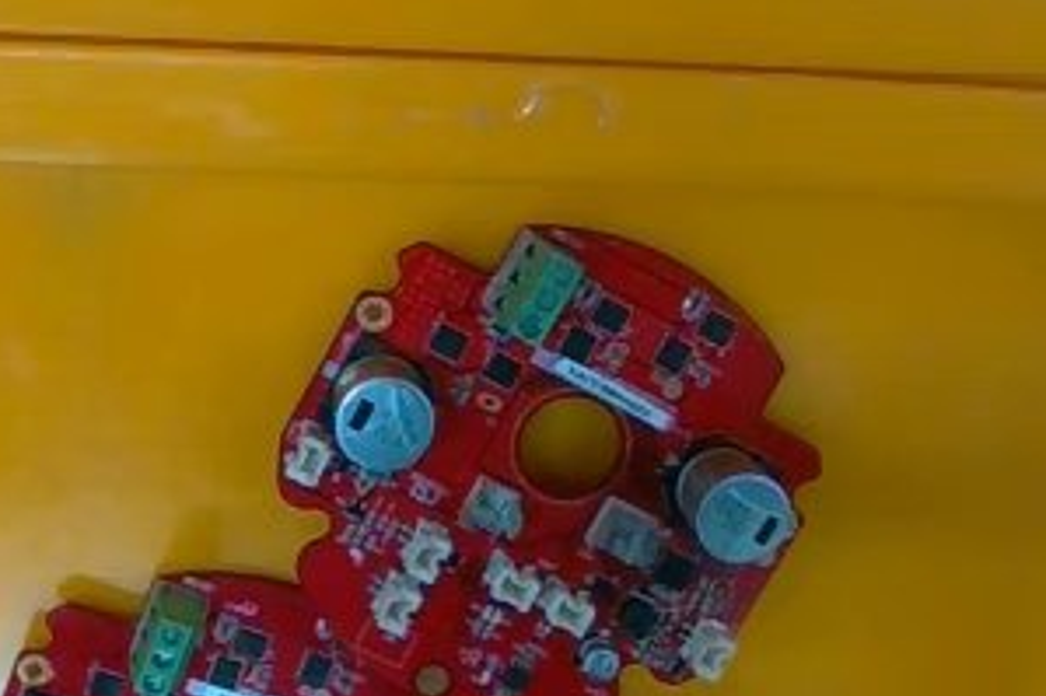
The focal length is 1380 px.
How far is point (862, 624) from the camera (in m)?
0.264
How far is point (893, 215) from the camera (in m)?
0.235
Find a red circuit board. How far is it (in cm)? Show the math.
Location: (463, 578)
Endpoints: (326, 360), (761, 593)
Span in pixels = sqrt((761 - 326)^2 + (593 - 360)^2) = 493 px
True span: about 9.1 cm
Depth = focal length * true span / span in pixels = 1380 * 9.1 / 493 = 25.5 cm
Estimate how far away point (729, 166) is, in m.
0.166
